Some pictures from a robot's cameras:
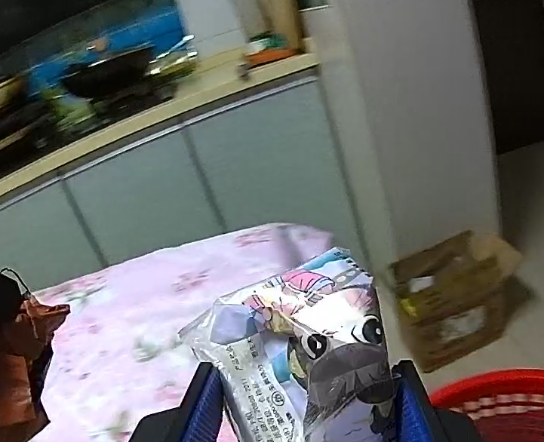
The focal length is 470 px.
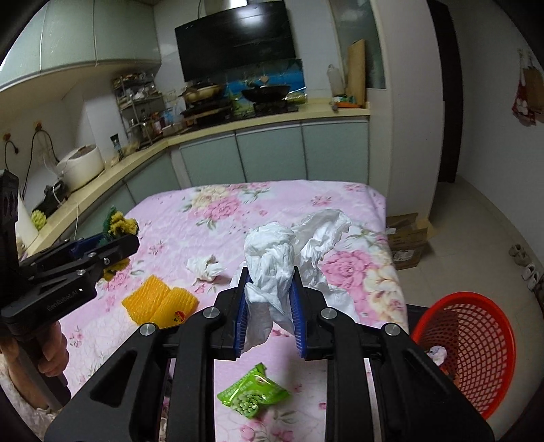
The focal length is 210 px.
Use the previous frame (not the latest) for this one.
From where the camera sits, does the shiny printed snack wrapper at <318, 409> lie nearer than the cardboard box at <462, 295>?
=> Yep
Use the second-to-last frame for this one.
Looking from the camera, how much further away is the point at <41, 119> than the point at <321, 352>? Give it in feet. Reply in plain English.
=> Depth difference is 4.4 ft.
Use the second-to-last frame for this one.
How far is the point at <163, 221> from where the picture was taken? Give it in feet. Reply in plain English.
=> About 4.2 ft from the camera.
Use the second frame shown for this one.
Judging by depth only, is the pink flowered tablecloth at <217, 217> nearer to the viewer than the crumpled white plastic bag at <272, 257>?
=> Nope
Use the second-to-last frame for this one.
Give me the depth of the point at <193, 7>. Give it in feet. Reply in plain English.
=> 5.2 ft.
